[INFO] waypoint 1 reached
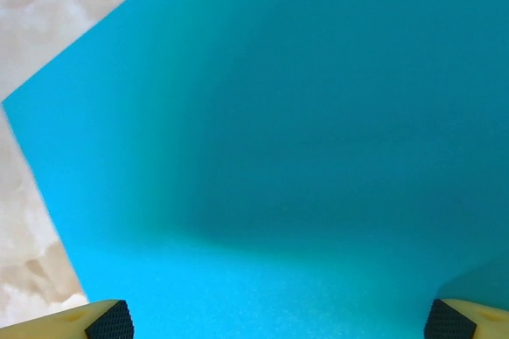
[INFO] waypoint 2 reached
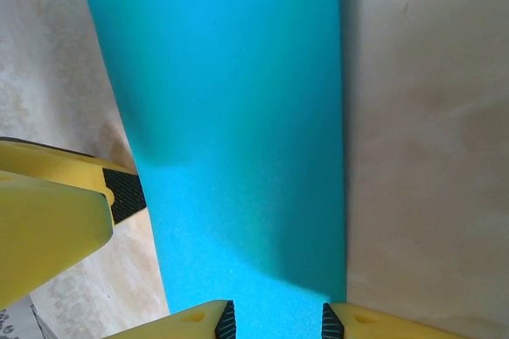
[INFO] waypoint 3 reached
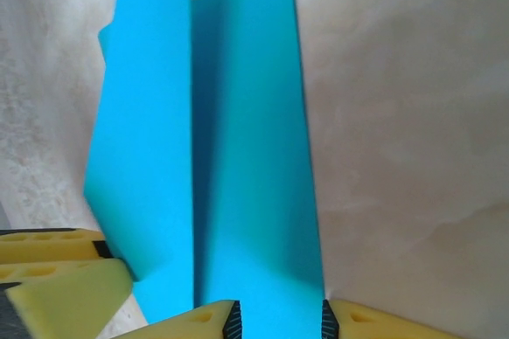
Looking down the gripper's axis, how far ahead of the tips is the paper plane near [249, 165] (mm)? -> 18mm
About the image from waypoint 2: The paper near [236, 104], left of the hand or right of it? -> left
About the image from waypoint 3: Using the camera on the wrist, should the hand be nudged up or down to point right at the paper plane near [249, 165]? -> up
